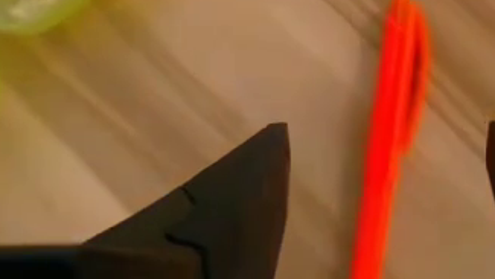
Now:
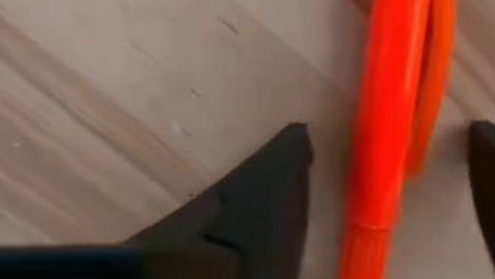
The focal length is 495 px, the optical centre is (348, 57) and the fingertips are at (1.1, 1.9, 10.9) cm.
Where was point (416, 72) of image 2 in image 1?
[408, 86]
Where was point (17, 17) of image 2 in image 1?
[177, 53]
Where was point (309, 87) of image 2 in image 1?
[342, 95]
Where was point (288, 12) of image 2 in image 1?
[331, 51]
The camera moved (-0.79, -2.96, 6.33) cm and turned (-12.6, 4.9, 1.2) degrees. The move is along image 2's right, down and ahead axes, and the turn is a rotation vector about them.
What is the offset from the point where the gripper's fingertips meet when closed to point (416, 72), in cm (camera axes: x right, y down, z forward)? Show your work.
Match in image 1: (408, 86)
Lens distortion: small
Corrected for the turn = (408, 86) rotated by (12.6, -4.9, -1.2) degrees = (365, -24)
Shift in y = -24 - 72 = -96 px
Pixels from centre = -24 - 57 = -81 px
Depth = (focal length * move down - pixels from centre * move ahead) / shift = (495 * (-2.96) - (-81) * 6.33) / (-96) = (-1465.2 - (-512.73)) / (-96) = -952.47 / (-96) = 9.9 cm
Right of the camera = (x - centre x) * depth / focal length = (416 - 348) * 9.9 / 495 = 1.4 cm
Down from the camera = (y - centre y) * depth / focal length = (72 - 57) * 9.9 / 495 = 0.3 cm
From the fingertips = (right, down, depth) - fingertips = (1.4, 0.3, 9.9) - (1.1, 1.9, 10.9) = (0.3, -1.6, -1.0) cm
Would the fingertips close on that exact spot? maybe
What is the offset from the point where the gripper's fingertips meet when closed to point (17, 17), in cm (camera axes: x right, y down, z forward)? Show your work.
Match in image 1: (177, 53)
Lens distortion: small
Corrected for the turn = (177, 53) rotated by (12.6, -4.9, -1.2) degrees = (121, -56)
Shift in x = 121 - 17 = 104 px
Pixels from centre = 121 - 348 = -227 px
Depth = (focal length * move right - pixels from centre * move ahead) / shift = (495 * (-0.79) - (-227) * 6.33) / 104 = (-391.05 - (-1436.91)) / 104 = 1045.86 / 104 = 10.1 cm
Right of the camera = (x - centre x) * depth / focal length = (17 - 348) * 10.1 / 495 = -6.8 cm
Down from the camera = (y - centre y) * depth / focal length = (17 - 57) * 10.1 / 495 = -0.8 cm
From the fingertips = (right, down, depth) - fingertips = (-6.8, -0.8, 10.1) - (1.1, 1.9, 10.9) = (-7.9, -2.7, -0.8) cm
Would the fingertips close on that exact spot? no
